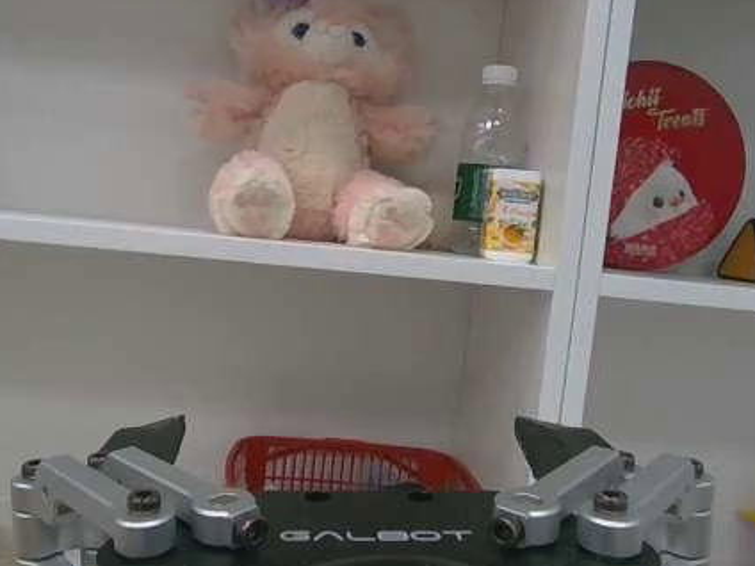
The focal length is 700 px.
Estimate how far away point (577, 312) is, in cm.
56.0
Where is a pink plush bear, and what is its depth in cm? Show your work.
Pixel: (328, 59)
Edges: (198, 112), (426, 112)
Span in pixels = 426 - 198 = 228 px
True span ≈ 22.0 cm
Distance = focal length · true span / span in pixels = 700 · 22.0 / 228 = 67.5 cm
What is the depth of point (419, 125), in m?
0.672
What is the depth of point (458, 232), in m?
0.660
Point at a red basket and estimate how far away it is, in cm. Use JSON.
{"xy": [260, 461], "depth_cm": 77.5}
